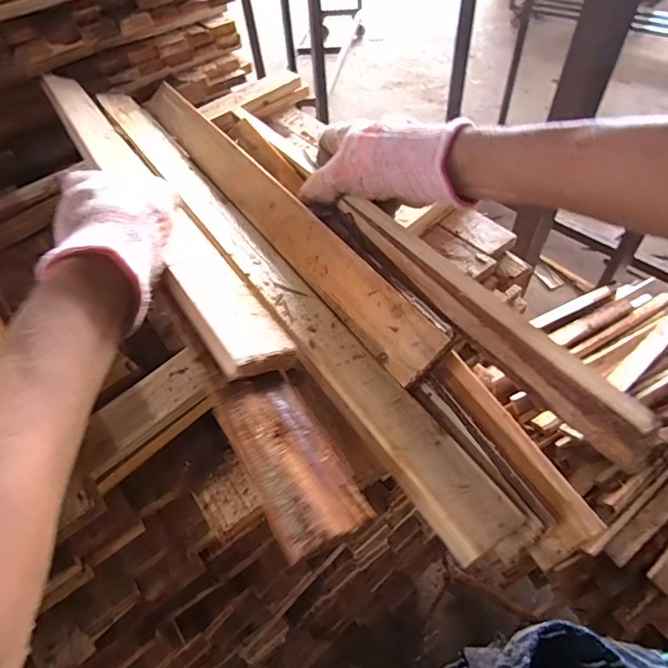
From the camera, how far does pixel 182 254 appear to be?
31.0 centimetres

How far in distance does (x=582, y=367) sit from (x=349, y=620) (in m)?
0.99

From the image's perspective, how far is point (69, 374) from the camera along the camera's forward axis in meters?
0.23

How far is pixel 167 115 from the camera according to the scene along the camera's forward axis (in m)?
0.53

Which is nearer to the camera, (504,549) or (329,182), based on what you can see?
(504,549)

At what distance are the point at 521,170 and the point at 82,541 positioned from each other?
0.38 meters

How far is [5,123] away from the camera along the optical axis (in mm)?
559

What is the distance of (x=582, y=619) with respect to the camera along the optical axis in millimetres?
964

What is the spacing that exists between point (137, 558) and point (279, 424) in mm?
218

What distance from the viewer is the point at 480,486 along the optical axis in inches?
9.51

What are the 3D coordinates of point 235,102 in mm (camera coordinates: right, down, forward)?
(-133, -312, 616)

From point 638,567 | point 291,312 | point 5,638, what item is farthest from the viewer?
point 638,567

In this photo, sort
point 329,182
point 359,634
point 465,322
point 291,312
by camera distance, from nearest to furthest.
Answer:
point 465,322 < point 291,312 < point 329,182 < point 359,634

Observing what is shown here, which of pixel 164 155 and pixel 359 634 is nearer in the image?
pixel 164 155

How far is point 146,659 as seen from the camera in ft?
1.58

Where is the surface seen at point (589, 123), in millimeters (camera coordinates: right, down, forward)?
(154, -127, 275)

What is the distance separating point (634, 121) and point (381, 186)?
157 millimetres

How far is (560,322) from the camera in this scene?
3.593 ft

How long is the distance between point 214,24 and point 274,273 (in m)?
0.52

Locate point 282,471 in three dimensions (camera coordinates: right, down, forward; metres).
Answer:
(-0.025, 0.065, 0.216)

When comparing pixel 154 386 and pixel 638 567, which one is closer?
pixel 154 386

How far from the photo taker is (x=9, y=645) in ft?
0.57

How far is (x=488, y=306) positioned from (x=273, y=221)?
0.669ft
